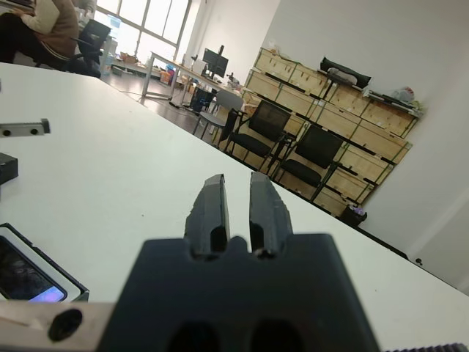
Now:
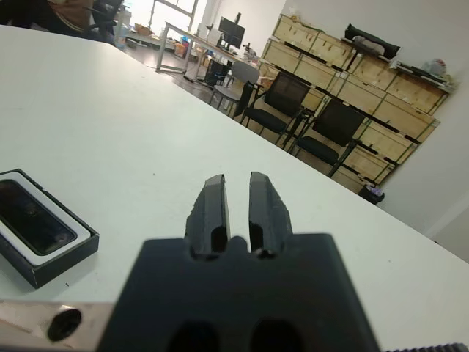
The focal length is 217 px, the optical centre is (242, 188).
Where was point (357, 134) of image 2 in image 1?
[337, 157]
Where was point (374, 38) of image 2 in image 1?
[347, 69]
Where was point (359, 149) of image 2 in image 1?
[340, 171]
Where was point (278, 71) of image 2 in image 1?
[260, 99]
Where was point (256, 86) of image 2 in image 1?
[240, 113]
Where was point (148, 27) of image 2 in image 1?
[134, 56]
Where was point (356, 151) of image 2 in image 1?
[337, 173]
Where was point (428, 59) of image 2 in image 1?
[397, 87]
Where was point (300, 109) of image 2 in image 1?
[283, 134]
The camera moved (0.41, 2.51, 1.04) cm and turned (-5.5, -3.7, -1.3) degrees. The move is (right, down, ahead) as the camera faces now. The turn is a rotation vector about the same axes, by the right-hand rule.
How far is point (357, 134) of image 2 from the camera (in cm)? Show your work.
Same point in image 1: (337, 157)
Lens distortion: small
Corrected for the turn = (337, 157) rotated by (5.5, 3.7, 1.3) degrees = (357, 136)
Shift in y = 136 - 134 = 2 px, too small to triangulate
Estimated depth ~ 268.2 cm
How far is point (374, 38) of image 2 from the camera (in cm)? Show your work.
Same point in image 1: (347, 69)
Lens distortion: small
Corrected for the turn = (347, 69) rotated by (5.5, 3.7, 1.3) degrees = (375, 38)
Shift in x = 375 - 374 = 1 px, too small to triangulate
Estimated depth ~ 247.6 cm
